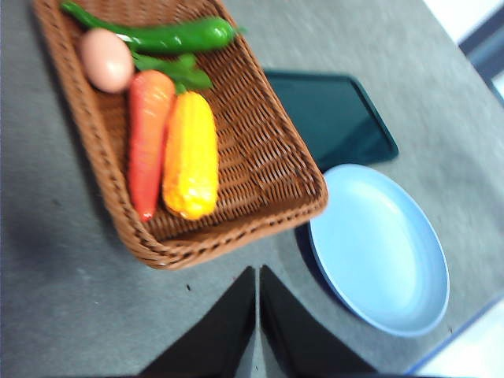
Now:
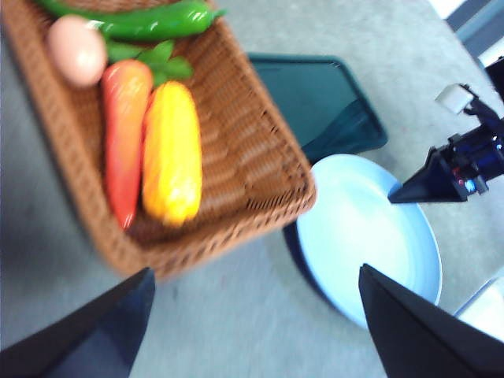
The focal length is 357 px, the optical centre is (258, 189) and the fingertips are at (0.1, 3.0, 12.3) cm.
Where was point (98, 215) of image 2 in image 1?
[121, 208]
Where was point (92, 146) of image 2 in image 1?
[117, 147]
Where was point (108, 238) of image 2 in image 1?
[129, 229]
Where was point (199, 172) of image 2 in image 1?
[216, 175]
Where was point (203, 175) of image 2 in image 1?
[219, 178]
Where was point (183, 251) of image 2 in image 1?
[200, 244]
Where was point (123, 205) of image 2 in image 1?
[144, 200]
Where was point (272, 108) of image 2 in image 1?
[286, 118]
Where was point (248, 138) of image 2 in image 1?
[262, 145]
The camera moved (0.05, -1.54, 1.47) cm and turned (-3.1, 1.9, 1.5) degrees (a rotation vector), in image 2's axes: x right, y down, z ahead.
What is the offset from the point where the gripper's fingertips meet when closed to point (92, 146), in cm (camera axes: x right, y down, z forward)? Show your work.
In image 1: (117, 147)
Lens distortion: small, but the parallax is too slight for a reliable depth
Estimated depth ≈ 30.3 cm
Right of the camera = (x − centre x) × depth / focal length = (92 − 258) × 30.3 / 357 = -14.1 cm
Down from the camera = (y − centre y) × depth / focal length = (146 − 189) × 30.3 / 357 = -3.6 cm
From the fingertips = (right, down, depth) − fingertips = (-14.1, -3.6, 30.3) − (0.1, 3.0, 12.3) = (-14.2, -6.6, 18.0) cm
Would closing now pinch that exact spot? no
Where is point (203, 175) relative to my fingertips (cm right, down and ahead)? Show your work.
In image 1: (219, 178)
Lens distortion: small
Corrected for the turn = (219, 178) rotated by (3.1, -1.9, -1.5) degrees = (206, 160)
Shift in y = 160 − 175 = -15 px
Pixels from centre = 160 − 189 = -29 px
Depth = (focal length × move down − pixels from centre × move ahead) / shift = (357 × (-1.54) − (-29) × 1.47) / (-15) = (-549.78 − (-42.63)) / (-15) = -507.15 / (-15) = 33.8 cm
Right of the camera = (x − centre x) × depth / focal length = (203 − 258) × 33.8 / 357 = -5.2 cm
Down from the camera = (y − centre y) × depth / focal length = (175 − 189) × 33.8 / 357 = -1.3 cm
From the fingertips = (right, down, depth) − fingertips = (-5.2, -1.3, 33.8) − (0.1, 3.0, 12.3) = (-5.3, -4.3, 21.5) cm
Would closing now pinch that exact spot? no
